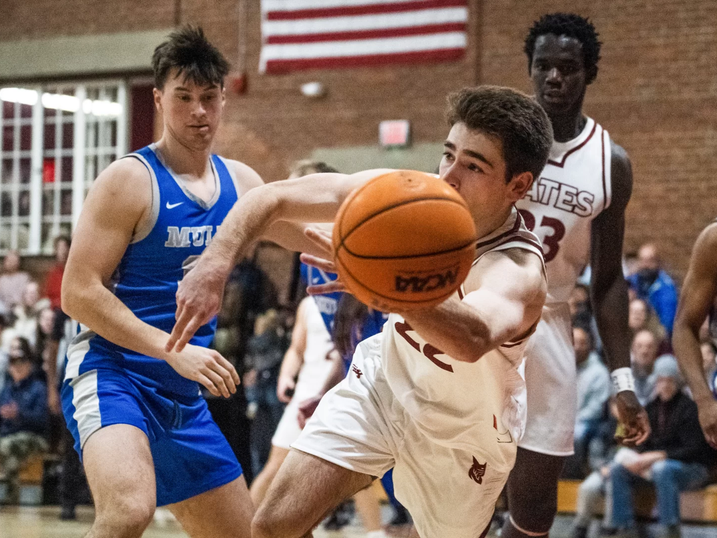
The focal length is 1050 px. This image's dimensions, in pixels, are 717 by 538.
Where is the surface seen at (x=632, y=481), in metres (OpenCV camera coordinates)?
(2.02, 1.57, 7.70)

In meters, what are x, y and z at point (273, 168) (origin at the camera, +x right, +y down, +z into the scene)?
(-1.01, -1.20, 12.54)

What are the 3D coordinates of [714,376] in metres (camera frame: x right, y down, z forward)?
(1.58, 0.48, 4.62)

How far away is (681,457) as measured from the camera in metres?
7.53

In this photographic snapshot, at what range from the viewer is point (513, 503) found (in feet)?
13.1

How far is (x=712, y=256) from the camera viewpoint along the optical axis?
440 centimetres

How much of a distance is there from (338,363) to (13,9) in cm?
1001

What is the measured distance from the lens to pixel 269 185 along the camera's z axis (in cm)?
297

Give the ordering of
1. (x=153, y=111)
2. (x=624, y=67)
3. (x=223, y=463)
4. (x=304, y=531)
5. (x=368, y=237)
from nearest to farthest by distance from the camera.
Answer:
(x=368, y=237) < (x=304, y=531) < (x=223, y=463) < (x=624, y=67) < (x=153, y=111)

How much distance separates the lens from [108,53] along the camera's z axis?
13.3 meters

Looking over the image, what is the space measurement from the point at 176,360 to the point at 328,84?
9.32 metres

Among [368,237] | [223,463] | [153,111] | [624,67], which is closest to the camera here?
[368,237]

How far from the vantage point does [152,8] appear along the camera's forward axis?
43.1 ft

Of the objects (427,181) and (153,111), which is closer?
(427,181)

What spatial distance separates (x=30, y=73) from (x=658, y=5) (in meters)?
7.98

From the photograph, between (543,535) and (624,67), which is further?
(624,67)

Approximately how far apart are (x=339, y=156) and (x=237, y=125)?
1.46 m

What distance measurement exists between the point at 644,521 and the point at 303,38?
22.7ft

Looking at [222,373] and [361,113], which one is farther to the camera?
[361,113]

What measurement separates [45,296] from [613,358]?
9781 millimetres

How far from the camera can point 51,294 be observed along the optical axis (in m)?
11.5

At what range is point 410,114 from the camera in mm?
11895

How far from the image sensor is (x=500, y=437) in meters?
3.16
